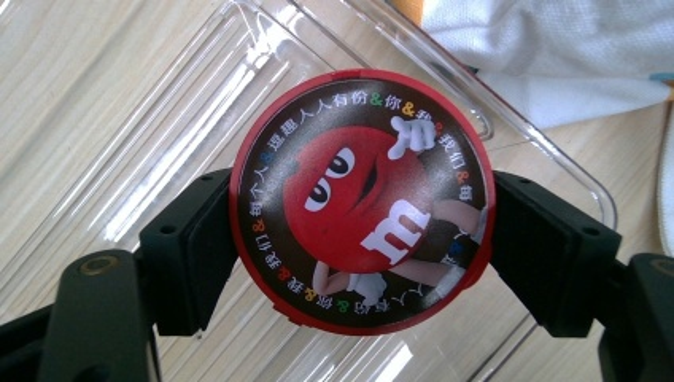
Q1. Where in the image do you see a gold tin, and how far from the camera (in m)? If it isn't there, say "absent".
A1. absent

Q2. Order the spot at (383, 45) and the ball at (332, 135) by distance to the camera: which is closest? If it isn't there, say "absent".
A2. absent

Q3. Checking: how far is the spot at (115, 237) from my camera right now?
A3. 0.166 m

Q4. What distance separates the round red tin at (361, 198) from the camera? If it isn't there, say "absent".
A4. 0.073 m

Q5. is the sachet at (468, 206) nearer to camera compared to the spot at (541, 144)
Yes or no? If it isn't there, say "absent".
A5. absent

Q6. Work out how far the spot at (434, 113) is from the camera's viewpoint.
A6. 0.072 m

